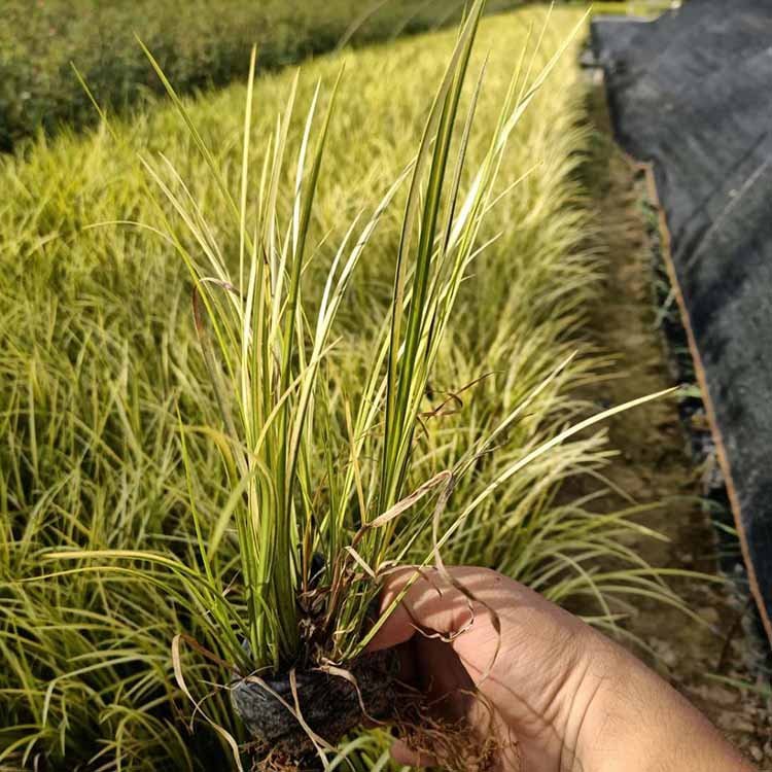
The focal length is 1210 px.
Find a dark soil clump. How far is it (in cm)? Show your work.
Position in the image: (315, 705)
Edges: (247, 726), (395, 680)
Span in the image = √((395 − 247)² + (726 − 680)²) = 155 px
Real span ≈ 7.5 cm
Depth = focal length × real span / span in the image = 1210 × 7.5 / 155 = 58.5 cm
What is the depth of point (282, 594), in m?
0.571
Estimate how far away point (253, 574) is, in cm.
57.5
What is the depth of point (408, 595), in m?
0.610
